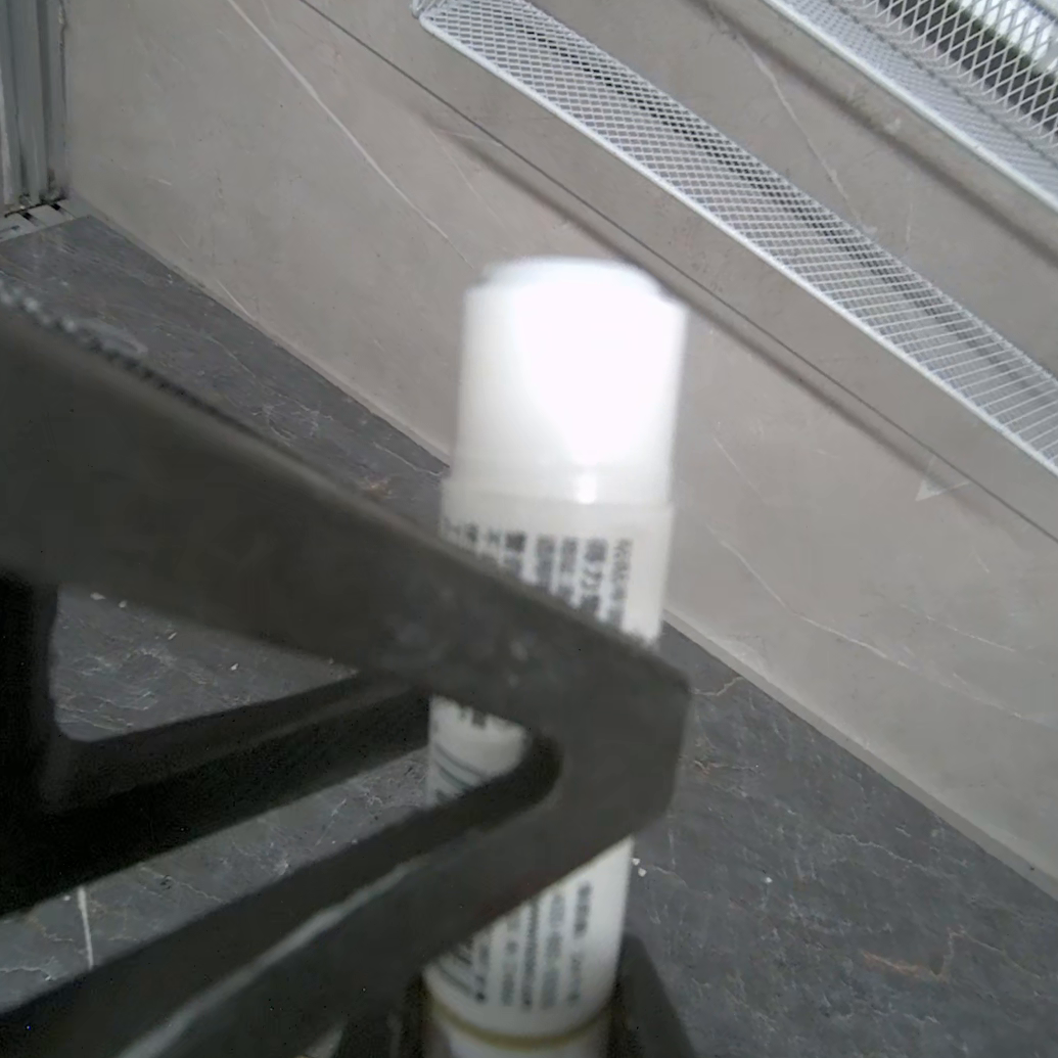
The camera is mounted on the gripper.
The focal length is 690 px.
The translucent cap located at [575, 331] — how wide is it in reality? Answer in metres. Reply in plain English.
The estimated width of the translucent cap located at [575, 331] is 0.021 metres.
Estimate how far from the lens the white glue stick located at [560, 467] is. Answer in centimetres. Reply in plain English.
The distance between the lens and the white glue stick located at [560, 467] is 6.4 centimetres.
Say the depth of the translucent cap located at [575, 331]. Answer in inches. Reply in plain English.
The camera is separated from the translucent cap located at [575, 331] by 2.5 inches.
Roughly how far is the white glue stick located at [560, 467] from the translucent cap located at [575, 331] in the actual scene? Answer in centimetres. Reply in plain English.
Between the white glue stick located at [560, 467] and the translucent cap located at [575, 331], the distance is 1.2 centimetres.
